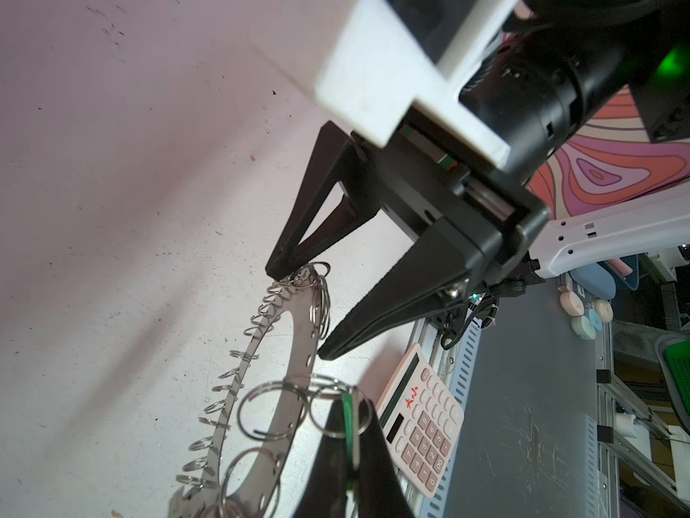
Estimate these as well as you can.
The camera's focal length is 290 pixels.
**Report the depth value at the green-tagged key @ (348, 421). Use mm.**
The depth is 82mm.

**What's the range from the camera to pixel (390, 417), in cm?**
It's roughly 35.4cm from the lens.

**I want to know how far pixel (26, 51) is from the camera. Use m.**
It's about 0.298m away.

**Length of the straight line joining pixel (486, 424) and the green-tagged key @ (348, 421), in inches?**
18.8in

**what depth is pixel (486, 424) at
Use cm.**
Roughly 45.4cm.

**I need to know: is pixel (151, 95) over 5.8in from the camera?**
Yes.

